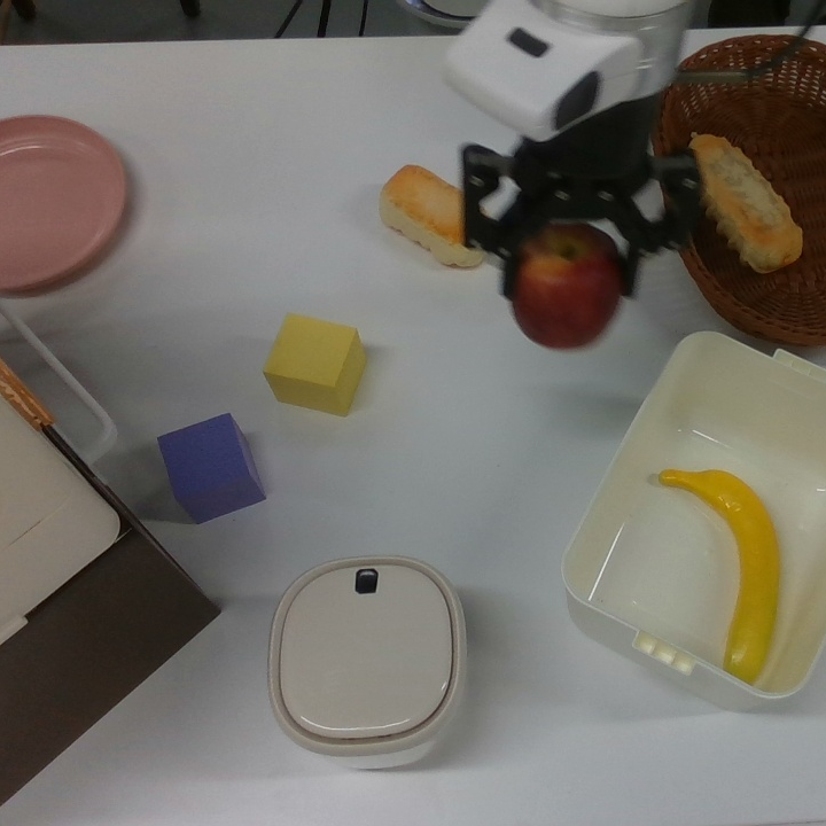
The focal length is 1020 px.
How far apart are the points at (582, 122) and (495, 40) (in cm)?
6.8
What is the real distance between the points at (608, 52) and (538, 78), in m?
0.037
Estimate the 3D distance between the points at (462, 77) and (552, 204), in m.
0.121
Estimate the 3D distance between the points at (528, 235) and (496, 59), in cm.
15.3
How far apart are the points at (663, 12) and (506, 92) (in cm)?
8.4
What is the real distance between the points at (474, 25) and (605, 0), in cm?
6.4
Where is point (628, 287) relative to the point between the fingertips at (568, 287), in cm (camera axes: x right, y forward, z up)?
3.8, -1.1, -0.1
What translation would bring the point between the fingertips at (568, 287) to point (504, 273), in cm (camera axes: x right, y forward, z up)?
-4.1, -2.3, 0.6
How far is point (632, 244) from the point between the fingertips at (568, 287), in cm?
6.1
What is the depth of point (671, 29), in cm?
49.0
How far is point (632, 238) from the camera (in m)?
0.623
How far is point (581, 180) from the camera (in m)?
0.587
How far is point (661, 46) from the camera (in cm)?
49.4
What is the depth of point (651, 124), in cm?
54.5
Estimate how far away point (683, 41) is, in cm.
50.8
